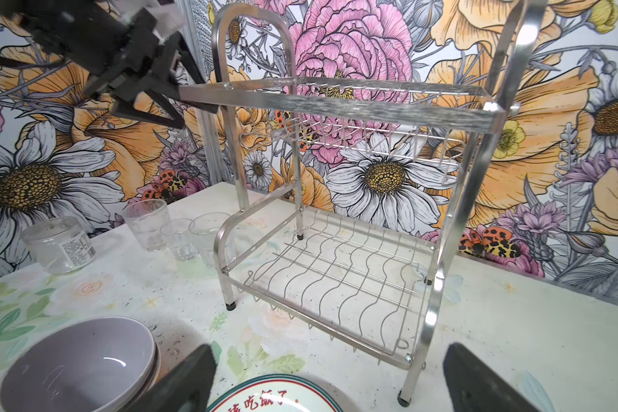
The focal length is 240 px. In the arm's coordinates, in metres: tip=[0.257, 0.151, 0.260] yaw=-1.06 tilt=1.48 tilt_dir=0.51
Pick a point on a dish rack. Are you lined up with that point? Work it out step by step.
Dish rack: pixel (353, 276)
Spot straight below the gripper: below the image
Offset right in the image ≈ 0.062 m
Offset up in the image ≈ 0.308 m
Image right, in the arm's axes = (cos(yaw), sin(yaw)) = (cos(-1.06), sin(-1.06)) = (0.489, -0.872)
Image up, in the arm's axes = (-sin(yaw), cos(yaw)) = (0.872, 0.489)
Move = offset right · image right + offset up · image up = 0.062 · (0.489, -0.872) + 0.308 · (0.872, 0.489) = (0.299, 0.097) m
Goal = tip + move = (0.257, 0.151) + (0.299, 0.097) = (0.556, 0.248) m
Length of the move = √(0.299² + 0.097²) = 0.314 m
Lined up (within 0.02 m)? 0.314 ≥ 0.02, so no
